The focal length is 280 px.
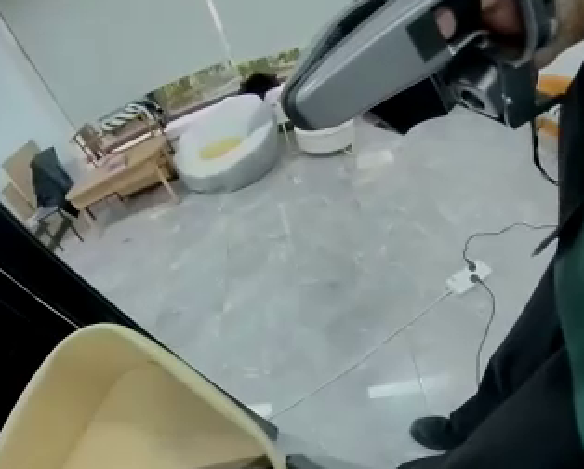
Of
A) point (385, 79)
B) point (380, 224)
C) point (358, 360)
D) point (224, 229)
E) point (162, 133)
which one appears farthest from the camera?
point (162, 133)

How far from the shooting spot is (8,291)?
0.200m

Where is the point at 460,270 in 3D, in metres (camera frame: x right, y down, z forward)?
(0.788, 0.133, 1.224)

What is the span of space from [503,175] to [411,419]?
1701mm

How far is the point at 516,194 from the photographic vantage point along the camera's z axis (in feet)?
5.092

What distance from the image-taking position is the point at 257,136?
214.5 centimetres

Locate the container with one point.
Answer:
(110,425)

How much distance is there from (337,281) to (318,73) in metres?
1.233

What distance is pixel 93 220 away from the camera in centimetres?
256.6

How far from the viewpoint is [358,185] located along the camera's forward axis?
1880 mm

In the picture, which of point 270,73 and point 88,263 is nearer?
point 88,263

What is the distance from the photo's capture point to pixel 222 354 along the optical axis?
1149 millimetres

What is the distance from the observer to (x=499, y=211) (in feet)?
4.812

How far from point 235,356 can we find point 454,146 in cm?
214.5

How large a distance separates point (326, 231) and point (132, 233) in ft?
5.213

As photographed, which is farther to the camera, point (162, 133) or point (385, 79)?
point (162, 133)

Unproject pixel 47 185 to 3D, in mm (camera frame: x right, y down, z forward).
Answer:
(-2196, -602, 2134)

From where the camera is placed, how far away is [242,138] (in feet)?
7.487
